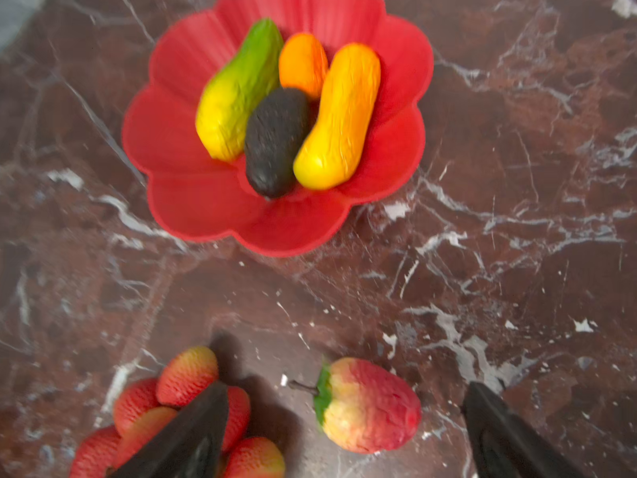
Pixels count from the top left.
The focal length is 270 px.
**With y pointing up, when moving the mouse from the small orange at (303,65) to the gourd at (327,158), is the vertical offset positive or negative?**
Negative

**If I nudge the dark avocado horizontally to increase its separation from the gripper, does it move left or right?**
Left

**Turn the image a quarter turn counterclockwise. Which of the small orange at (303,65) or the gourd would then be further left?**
The small orange

